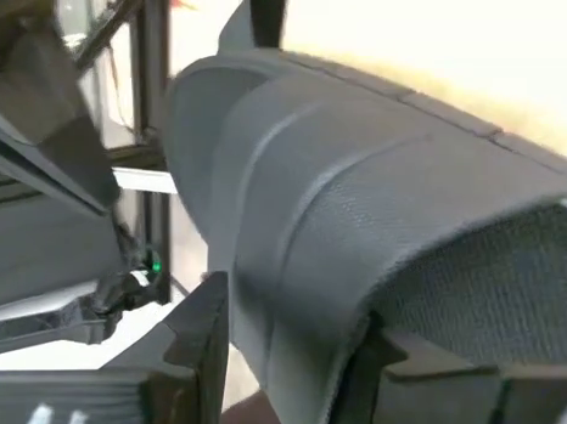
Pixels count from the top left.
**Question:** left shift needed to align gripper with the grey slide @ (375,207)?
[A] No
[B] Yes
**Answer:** A

